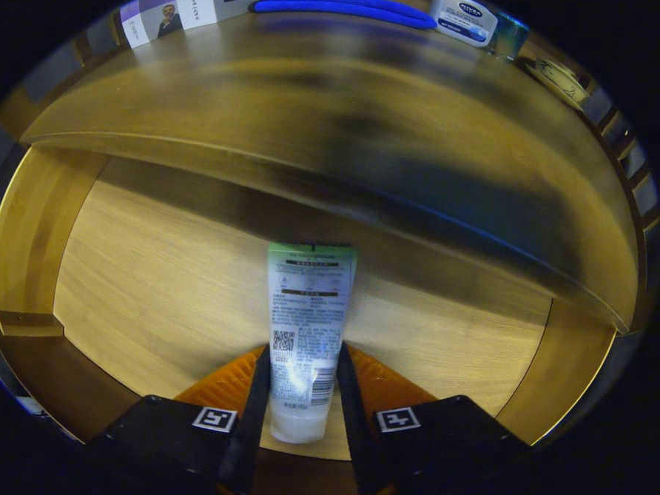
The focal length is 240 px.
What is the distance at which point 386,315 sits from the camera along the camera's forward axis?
152mm

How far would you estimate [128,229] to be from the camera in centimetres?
14.4

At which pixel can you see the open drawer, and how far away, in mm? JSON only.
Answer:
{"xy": [143, 274], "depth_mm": 141}

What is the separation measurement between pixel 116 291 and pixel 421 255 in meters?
0.234

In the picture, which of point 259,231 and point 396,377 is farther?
point 259,231

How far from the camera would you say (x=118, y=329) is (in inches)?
5.14

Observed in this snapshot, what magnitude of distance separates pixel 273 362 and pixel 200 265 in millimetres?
88

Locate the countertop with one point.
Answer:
(276, 89)

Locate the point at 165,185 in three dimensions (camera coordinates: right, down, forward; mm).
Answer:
(-128, -58, 153)

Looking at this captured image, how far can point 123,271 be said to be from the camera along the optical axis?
13.8 centimetres

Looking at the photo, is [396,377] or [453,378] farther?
[453,378]

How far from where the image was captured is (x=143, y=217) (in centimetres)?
14.8

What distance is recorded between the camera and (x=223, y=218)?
0.504 feet

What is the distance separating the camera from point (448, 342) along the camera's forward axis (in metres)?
0.153

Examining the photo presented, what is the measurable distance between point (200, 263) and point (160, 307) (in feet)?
0.170

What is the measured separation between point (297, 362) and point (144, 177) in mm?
201

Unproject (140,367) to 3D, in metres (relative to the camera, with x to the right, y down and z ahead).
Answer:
(-0.155, 0.114, 0.130)

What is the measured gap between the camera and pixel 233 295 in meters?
0.147
